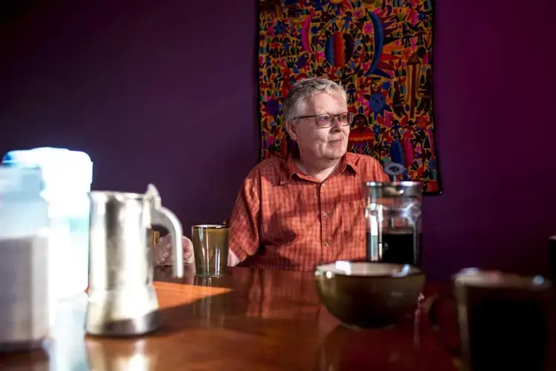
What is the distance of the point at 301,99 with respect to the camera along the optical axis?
2.30 metres

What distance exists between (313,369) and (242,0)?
2.38 meters

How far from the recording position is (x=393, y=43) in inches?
96.7

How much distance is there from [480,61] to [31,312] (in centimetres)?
216

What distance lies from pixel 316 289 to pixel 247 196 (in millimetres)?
1411

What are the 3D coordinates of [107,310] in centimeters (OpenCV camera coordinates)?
(-25, 19, 79)

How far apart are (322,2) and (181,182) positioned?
3.77 ft

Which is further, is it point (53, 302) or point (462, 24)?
point (462, 24)

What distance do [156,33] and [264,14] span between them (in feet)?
2.09

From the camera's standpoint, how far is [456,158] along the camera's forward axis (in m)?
2.38

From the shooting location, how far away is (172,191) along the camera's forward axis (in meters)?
2.82

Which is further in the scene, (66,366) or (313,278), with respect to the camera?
(313,278)

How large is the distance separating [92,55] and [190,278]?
6.96ft

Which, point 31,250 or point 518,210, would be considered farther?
point 518,210

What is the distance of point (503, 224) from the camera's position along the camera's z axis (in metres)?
2.32

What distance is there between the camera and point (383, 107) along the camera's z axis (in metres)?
2.46

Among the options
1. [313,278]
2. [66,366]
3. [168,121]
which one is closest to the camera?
[66,366]

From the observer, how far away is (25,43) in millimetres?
3125

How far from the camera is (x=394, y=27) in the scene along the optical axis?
245cm

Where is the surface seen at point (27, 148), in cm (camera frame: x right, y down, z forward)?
(-148, -22, 315)

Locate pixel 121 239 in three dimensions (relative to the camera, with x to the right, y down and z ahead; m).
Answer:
(-0.23, 0.08, 0.78)

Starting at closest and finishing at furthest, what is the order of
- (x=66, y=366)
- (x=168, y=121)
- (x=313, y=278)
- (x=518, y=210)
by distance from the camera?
(x=66, y=366), (x=313, y=278), (x=518, y=210), (x=168, y=121)

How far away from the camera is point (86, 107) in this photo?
9.95 ft
